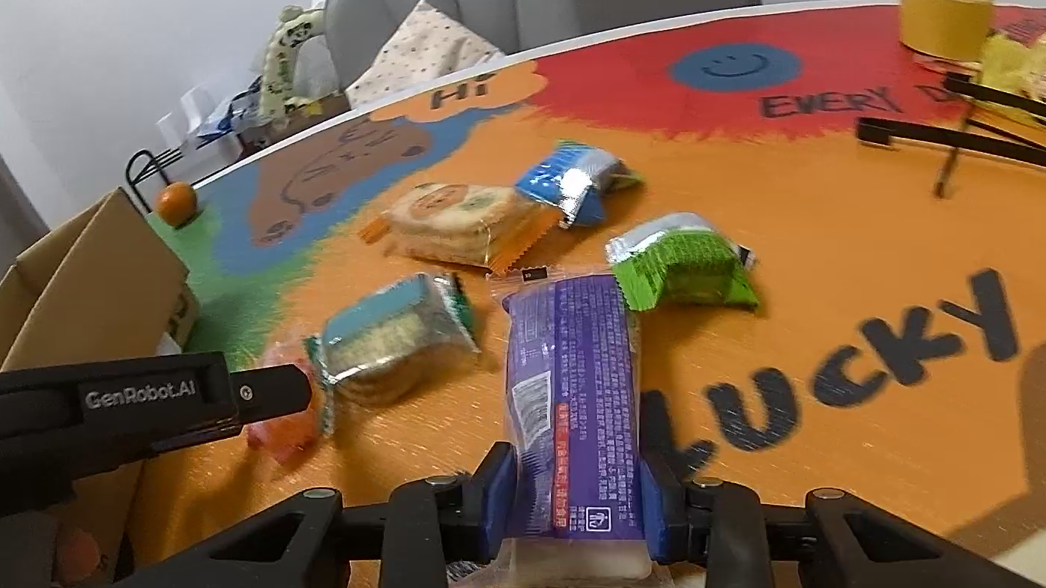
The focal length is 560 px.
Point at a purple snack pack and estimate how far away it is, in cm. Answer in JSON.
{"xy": [572, 381], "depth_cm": 14.6}
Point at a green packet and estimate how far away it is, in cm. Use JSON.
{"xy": [673, 259], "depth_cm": 18.8}
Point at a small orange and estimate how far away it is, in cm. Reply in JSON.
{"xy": [177, 201], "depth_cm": 40.6}
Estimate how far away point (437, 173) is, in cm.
33.9
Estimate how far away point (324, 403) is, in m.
0.207
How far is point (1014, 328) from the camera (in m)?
0.171
